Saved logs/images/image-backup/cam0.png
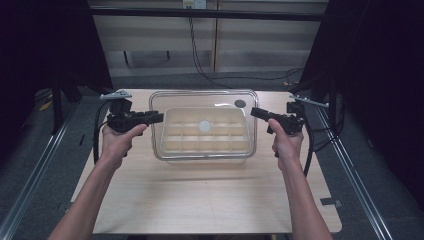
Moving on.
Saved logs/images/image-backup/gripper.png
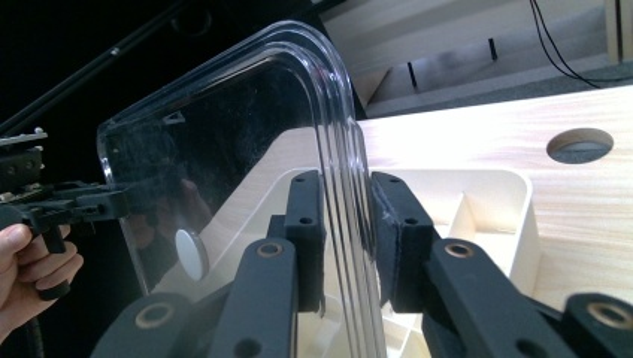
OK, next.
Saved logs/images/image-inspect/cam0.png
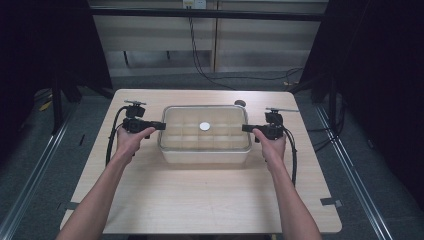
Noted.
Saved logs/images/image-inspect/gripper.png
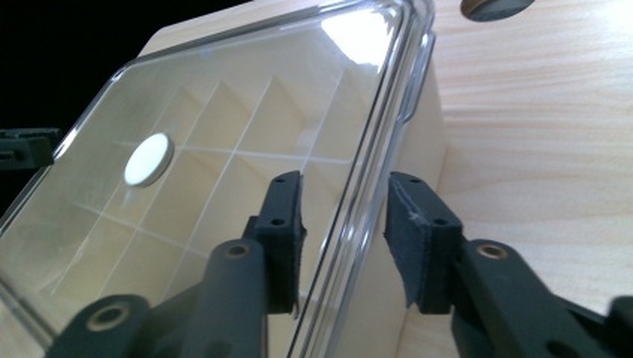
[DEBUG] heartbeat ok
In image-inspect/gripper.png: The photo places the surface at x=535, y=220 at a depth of 15.1 cm.
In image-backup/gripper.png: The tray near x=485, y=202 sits 27.6 cm from the camera.
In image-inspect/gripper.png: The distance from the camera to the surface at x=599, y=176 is 14.7 cm.
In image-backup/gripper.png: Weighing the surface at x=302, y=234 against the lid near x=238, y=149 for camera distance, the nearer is the surface at x=302, y=234.
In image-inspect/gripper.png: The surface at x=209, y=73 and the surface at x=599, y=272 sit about 25.6 cm from each other.
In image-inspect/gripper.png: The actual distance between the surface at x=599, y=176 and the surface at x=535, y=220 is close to 3.4 cm.
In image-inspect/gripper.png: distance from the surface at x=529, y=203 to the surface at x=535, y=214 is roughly 0.6 cm
